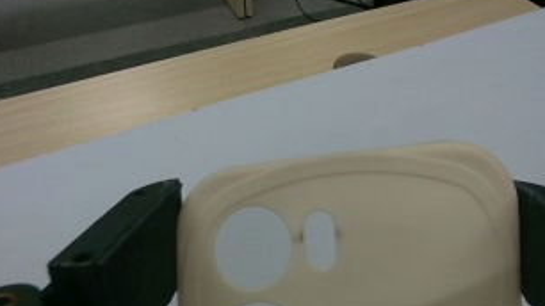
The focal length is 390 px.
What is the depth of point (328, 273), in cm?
8.6
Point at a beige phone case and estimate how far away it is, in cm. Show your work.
Position in the image: (349, 248)
Edges: (178, 264), (517, 264)
Span in pixels = 517 − 178 = 339 px
Real span ≈ 7.5 cm
Depth = focal length × real span / span in pixels = 390 × 7.5 / 339 = 8.6 cm
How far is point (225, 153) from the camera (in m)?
0.25
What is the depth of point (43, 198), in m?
0.22
